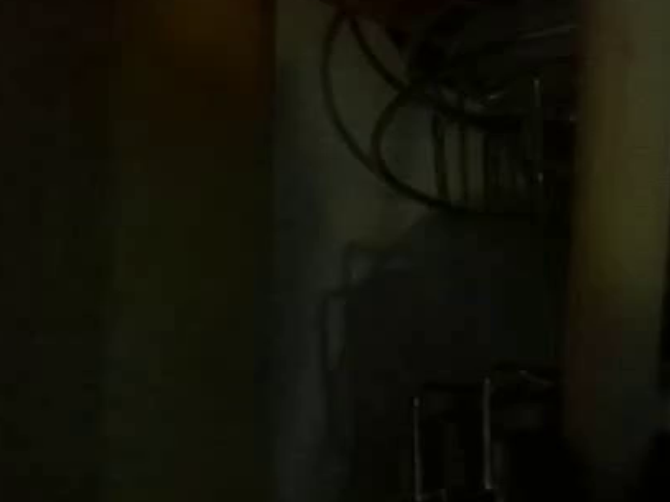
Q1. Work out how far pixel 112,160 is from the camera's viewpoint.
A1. Its depth is about 25.7cm.

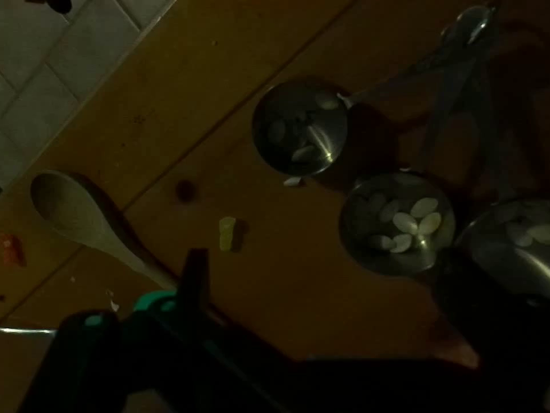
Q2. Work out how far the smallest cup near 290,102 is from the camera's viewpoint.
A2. Its depth is about 27.8cm.

